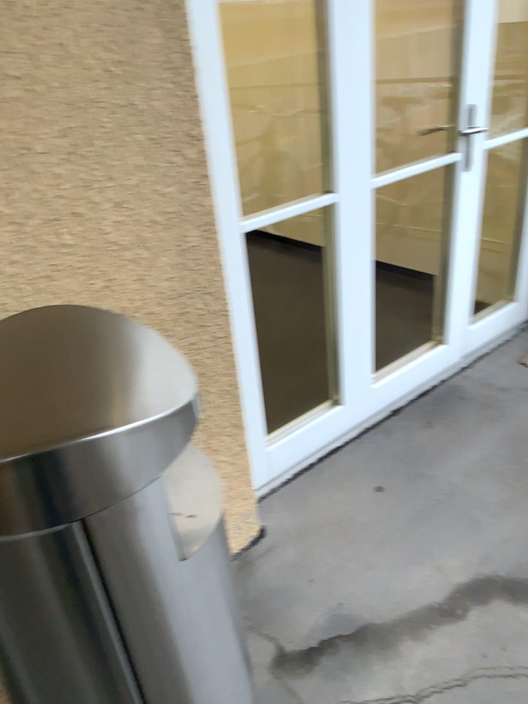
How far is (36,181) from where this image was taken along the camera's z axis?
1.08m

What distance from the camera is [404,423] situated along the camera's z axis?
2.26 meters

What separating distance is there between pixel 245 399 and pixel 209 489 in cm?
77

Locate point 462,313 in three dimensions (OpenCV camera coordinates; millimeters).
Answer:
(837, -130, 2453)

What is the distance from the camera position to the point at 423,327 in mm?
2971

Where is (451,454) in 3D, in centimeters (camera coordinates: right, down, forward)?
(67, 39, 208)

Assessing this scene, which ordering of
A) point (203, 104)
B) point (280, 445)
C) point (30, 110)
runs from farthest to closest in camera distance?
point (280, 445)
point (203, 104)
point (30, 110)

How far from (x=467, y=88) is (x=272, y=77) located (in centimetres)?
216

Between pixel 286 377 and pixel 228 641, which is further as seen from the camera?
pixel 286 377

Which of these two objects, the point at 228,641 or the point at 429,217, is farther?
the point at 429,217

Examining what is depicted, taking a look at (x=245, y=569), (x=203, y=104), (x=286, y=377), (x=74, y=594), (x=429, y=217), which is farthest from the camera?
(x=429, y=217)

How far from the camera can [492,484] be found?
6.33 feet

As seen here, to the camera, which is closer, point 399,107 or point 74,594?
point 74,594

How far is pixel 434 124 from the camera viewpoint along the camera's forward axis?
3.07 metres

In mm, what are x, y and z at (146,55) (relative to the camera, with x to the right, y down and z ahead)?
(-225, -557, 1125)

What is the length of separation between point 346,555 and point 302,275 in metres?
2.30

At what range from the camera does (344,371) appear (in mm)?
2080

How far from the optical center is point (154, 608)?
0.77 metres

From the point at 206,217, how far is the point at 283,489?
3.46 feet

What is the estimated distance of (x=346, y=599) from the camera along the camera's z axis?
160cm

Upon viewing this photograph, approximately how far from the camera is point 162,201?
125 centimetres

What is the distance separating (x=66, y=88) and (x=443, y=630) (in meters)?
1.51

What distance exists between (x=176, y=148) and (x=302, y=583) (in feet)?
3.97
